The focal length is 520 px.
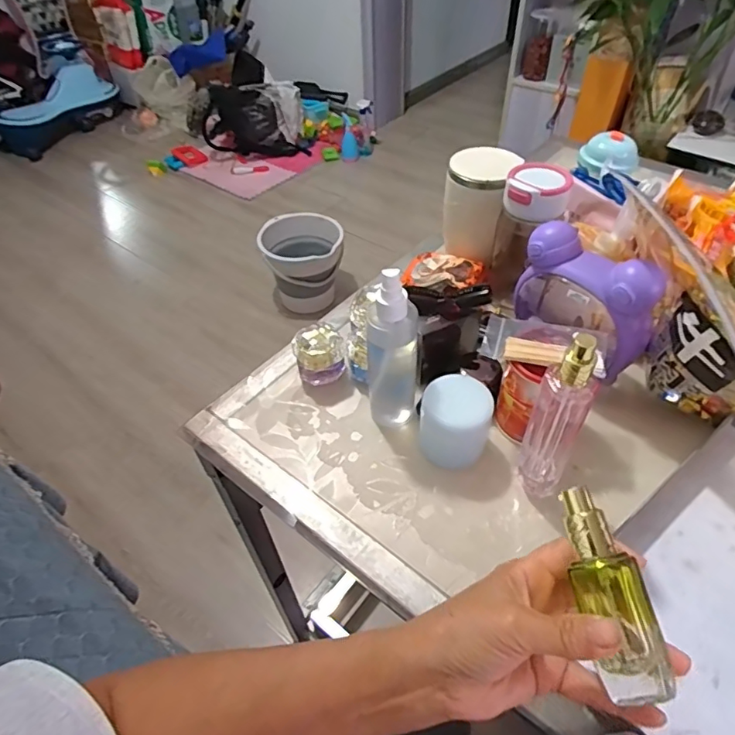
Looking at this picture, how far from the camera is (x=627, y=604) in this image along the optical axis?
26.6 centimetres

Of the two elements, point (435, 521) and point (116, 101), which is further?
point (116, 101)

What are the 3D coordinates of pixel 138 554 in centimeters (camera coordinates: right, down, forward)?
(-48.3, 39.4, 109.2)

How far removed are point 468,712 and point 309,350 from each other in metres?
0.349

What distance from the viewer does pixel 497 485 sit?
473mm

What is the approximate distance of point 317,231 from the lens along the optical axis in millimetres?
1563

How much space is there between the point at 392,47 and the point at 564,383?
240.5 centimetres

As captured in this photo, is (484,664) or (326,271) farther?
(326,271)

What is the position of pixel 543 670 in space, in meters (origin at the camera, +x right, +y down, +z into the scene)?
(0.098, 0.168, 0.287)

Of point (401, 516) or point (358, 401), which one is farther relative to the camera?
point (358, 401)

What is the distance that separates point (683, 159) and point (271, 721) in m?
1.888

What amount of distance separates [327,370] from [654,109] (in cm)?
162.5

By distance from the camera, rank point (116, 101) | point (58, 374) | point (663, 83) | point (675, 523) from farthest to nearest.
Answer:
point (116, 101) > point (663, 83) > point (58, 374) > point (675, 523)

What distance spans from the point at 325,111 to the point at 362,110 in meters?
0.339

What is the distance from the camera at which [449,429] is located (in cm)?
45.7

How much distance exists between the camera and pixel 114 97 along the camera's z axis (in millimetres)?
2417

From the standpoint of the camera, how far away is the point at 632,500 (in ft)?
1.516

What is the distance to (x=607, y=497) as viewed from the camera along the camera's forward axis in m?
0.466

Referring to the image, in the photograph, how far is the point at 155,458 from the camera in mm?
1267

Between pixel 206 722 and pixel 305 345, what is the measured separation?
340 mm

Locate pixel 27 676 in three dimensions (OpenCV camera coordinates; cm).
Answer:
(-19.0, 17.3, 29.0)

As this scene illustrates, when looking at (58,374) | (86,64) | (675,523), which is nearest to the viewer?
(675,523)

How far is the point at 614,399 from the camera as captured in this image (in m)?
0.528
